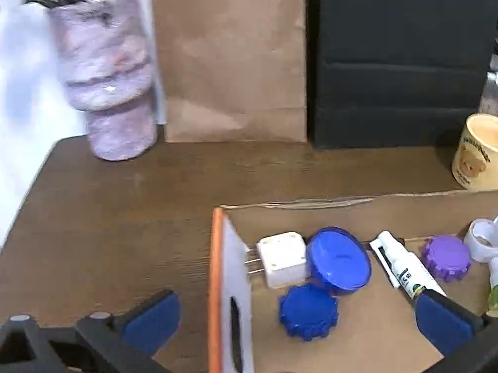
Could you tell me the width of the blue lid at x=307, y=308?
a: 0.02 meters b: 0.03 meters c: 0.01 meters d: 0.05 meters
d
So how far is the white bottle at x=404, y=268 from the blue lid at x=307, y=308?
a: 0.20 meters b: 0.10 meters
b
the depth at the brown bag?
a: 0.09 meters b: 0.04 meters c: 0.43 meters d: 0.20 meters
c
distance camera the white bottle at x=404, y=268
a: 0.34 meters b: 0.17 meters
a
